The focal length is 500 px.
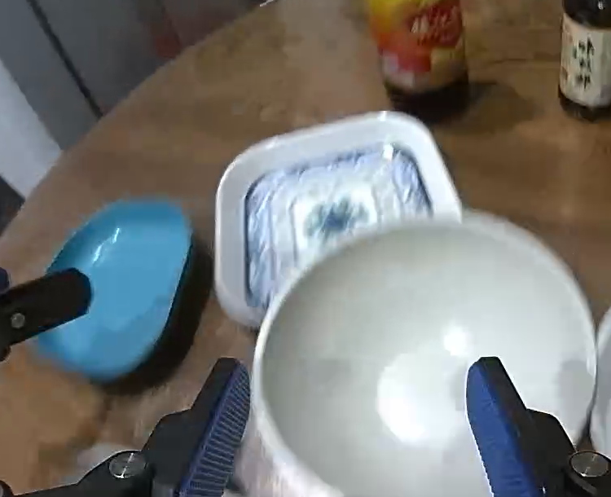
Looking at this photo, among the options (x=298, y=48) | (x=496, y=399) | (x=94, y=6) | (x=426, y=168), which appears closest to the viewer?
(x=496, y=399)

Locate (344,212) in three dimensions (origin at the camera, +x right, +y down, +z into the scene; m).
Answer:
(0.025, -0.023, 0.319)

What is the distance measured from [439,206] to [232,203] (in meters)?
0.14

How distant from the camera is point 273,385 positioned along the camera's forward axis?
0.21 m

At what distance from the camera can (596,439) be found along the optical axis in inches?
6.19

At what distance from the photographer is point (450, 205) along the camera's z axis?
0.934 feet

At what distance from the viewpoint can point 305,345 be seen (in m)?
0.23

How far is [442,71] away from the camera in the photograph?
0.31 m

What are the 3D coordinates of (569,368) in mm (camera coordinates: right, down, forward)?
(106, 50, 179)

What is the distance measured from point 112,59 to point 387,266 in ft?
4.08

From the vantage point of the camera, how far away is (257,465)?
240 mm

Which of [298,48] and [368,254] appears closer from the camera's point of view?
[368,254]

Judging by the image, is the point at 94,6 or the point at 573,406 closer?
the point at 573,406

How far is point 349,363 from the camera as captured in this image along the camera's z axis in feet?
0.79

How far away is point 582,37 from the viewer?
0.26m

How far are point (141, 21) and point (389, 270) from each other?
3.539 ft

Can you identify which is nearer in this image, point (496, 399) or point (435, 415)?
point (496, 399)

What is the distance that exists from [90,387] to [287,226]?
0.17m

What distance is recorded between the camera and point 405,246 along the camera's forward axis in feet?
0.80

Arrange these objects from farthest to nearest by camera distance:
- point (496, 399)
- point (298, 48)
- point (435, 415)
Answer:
point (298, 48) → point (435, 415) → point (496, 399)

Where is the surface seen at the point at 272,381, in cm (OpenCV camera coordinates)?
(-1.5, 5.6, 20.8)

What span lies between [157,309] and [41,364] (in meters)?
0.11

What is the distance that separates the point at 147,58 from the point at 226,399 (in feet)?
4.09
